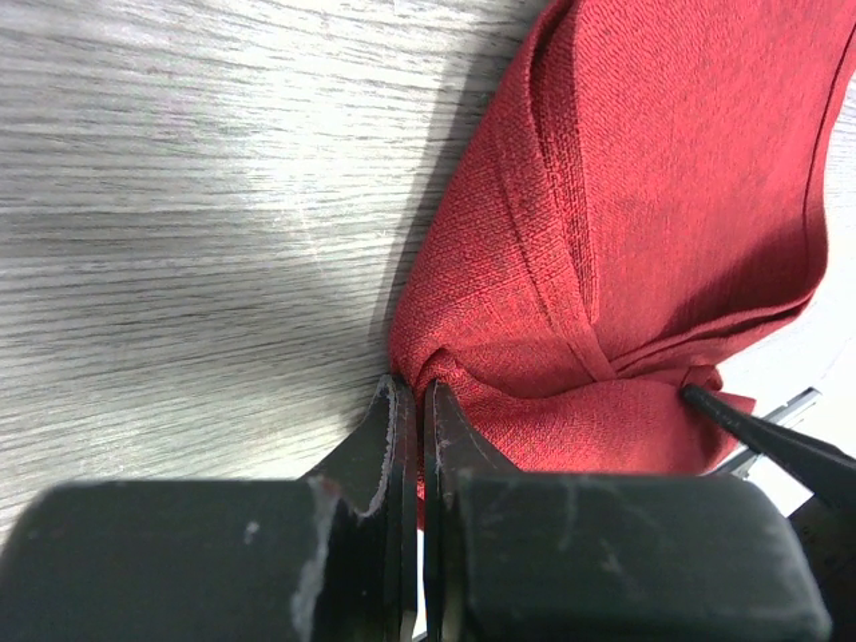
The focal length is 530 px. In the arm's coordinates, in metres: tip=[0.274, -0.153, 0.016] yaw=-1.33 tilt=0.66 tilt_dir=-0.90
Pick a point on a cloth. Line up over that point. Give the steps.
Cloth: at (629, 230)
Going straight down, the gripper lands at: (404, 375)
Gap right in the picture ≈ 0.089 m
Gap up in the picture ≈ 0.024 m
Picture right, in the arm's axes = (cos(yaw), sin(yaw)) = (cos(-1.33), sin(-1.33)) = (0.238, -0.971)
Picture up, in the arm's axes = (-sin(yaw), cos(yaw)) = (0.971, 0.238)
Move = gap right × picture right + gap up × picture up = 0.089 × (0.238, -0.971) + 0.024 × (0.971, 0.238) = (0.044, -0.081) m
New position = tip + move = (0.274, -0.153) + (0.044, -0.081) = (0.318, -0.234) m
Distance to move = √(0.044² + (-0.081)²) = 0.092 m
Lined up before the move (within 0.02 m)? 0.092 ≥ 0.02, so no
